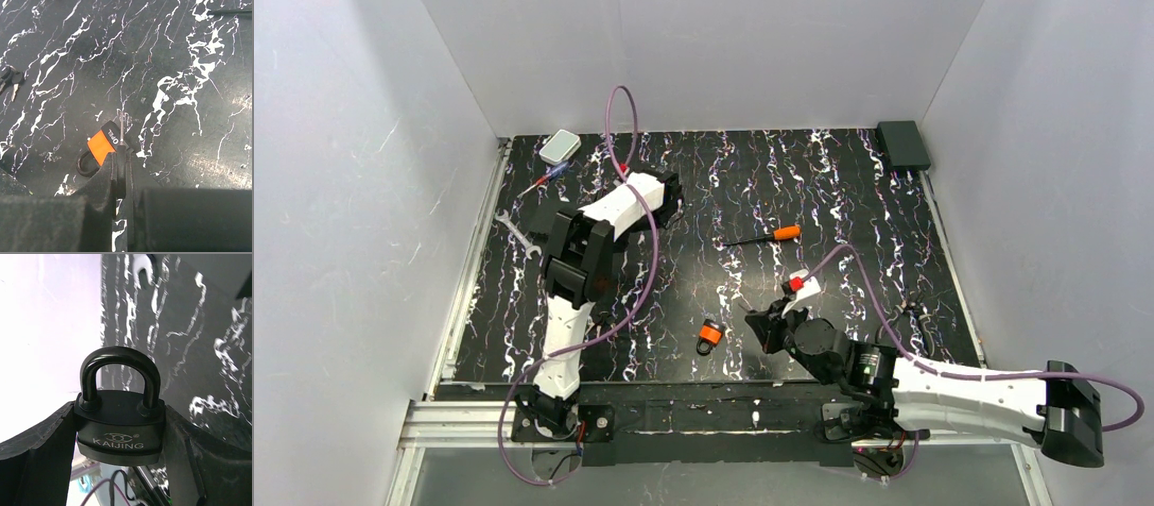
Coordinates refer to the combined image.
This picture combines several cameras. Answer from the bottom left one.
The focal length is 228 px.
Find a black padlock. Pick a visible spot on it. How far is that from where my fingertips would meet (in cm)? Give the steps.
Where the fingertips would meet: at (118, 409), depth ≈ 14.9 cm
Black padlock: at (120, 430), depth ≈ 12.6 cm
Ahead = object depth − fingertip depth = 12.6 − 14.9 = -2.3 cm
Right of the fingertips ≈ 0.1 cm
Down from the fingertips ≈ 0.9 cm
Total distance = √(ahead² + right² + down²) = √((-2.3)² + 0.1² + 0.9²) = 2.5 cm
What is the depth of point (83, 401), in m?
0.132
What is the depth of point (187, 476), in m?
0.086
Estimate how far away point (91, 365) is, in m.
0.117
